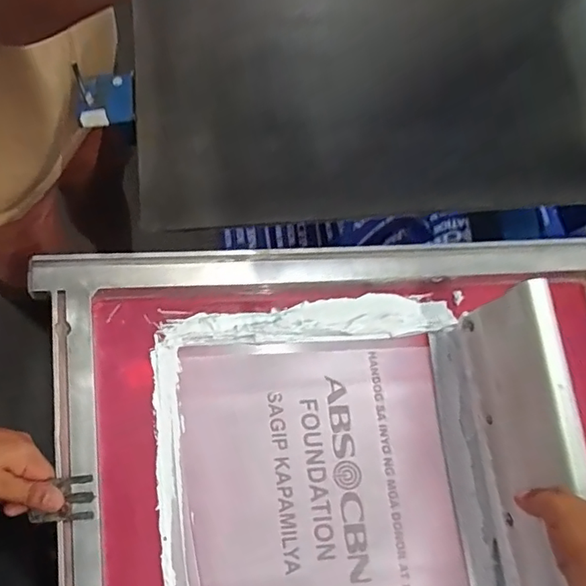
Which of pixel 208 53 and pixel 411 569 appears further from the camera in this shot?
pixel 208 53

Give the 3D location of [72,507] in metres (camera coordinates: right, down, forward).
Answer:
(-0.200, 0.196, 0.428)

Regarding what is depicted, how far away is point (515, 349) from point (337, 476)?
0.200 metres

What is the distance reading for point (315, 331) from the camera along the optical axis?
0.579 metres

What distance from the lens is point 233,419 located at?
0.522 meters

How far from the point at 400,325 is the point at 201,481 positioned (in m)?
0.272

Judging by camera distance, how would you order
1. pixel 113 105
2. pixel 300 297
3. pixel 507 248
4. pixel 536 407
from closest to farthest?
pixel 536 407, pixel 300 297, pixel 507 248, pixel 113 105

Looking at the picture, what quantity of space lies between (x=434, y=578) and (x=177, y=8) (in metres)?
0.760

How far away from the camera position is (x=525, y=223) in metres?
0.748

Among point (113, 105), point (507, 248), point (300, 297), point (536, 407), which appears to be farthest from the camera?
point (113, 105)

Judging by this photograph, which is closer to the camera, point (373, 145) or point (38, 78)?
point (38, 78)

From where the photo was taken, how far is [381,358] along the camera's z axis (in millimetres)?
585

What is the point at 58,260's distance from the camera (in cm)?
51.3

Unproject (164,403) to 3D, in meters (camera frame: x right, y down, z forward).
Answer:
(-0.131, 0.113, 0.509)

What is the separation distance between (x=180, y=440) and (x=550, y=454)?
12.65 inches

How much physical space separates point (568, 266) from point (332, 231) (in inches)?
10.36

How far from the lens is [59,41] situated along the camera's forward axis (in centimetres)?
64.1

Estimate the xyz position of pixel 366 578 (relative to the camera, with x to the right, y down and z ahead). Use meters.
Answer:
(0.072, 0.283, 0.496)

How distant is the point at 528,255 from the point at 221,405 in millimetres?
384

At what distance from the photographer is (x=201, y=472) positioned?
496 millimetres

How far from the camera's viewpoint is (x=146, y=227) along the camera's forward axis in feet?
2.104

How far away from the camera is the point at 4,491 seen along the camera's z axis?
0.390 m

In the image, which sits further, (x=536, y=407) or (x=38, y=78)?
(x=38, y=78)
